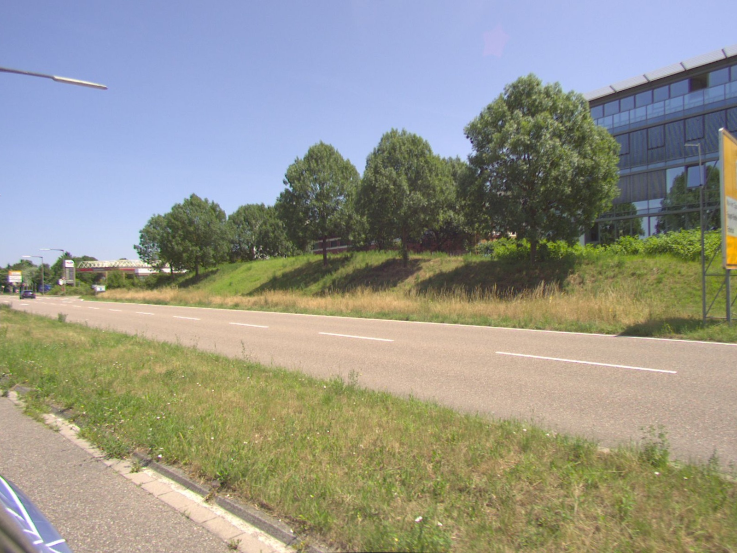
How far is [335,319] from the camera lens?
1872 cm

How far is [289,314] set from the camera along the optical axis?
71.8 feet

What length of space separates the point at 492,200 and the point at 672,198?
19.9 metres

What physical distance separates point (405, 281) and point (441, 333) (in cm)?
1772

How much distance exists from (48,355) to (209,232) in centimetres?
5694

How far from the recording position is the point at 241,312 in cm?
2527

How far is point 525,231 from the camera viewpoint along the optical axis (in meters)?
22.3

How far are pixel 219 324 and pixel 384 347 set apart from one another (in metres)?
10.3

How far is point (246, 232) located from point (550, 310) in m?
59.9

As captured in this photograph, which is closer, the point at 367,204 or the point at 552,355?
the point at 552,355

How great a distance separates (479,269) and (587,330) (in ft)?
53.9

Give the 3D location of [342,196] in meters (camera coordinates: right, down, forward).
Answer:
(-2.12, -6.21, 36.82)

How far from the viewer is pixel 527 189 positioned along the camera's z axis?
83.1 ft

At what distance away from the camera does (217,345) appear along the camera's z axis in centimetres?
1207

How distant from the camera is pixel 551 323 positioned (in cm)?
1286

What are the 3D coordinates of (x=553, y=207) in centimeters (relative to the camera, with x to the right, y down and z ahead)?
(973, -350, 2382)

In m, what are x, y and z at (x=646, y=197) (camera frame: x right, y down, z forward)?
(21.29, -5.85, 34.55)

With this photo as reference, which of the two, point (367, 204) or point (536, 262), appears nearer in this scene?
point (536, 262)

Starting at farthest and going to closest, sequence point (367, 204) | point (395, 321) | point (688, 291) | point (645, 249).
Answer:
point (367, 204) > point (645, 249) > point (688, 291) > point (395, 321)

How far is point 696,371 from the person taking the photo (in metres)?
6.75

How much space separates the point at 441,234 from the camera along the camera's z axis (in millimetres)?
37570

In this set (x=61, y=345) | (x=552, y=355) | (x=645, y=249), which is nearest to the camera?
(x=552, y=355)

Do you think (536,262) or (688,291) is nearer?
(688,291)
